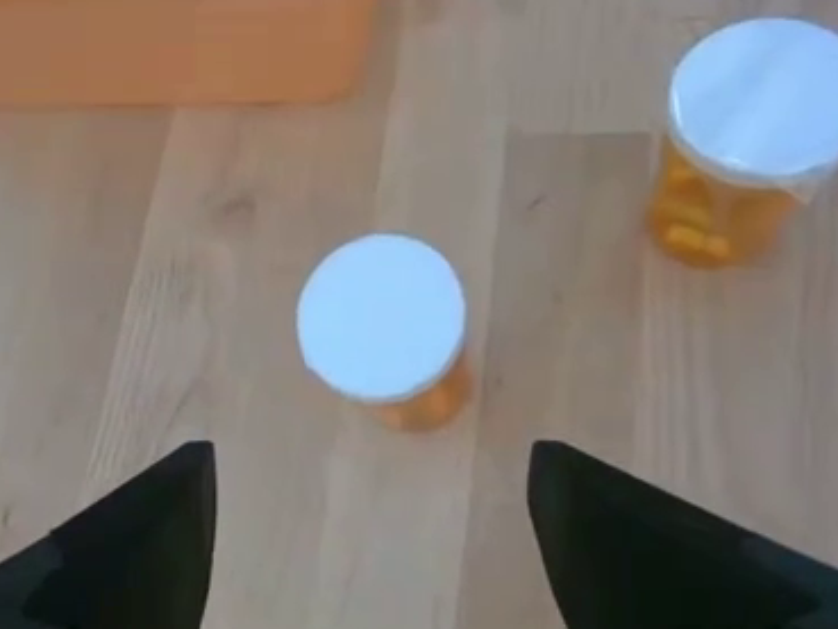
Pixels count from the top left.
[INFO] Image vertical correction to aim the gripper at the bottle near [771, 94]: up
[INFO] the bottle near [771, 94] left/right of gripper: right
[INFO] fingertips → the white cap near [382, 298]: 8.9 centimetres
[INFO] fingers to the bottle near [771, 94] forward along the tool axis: 9.3 centimetres
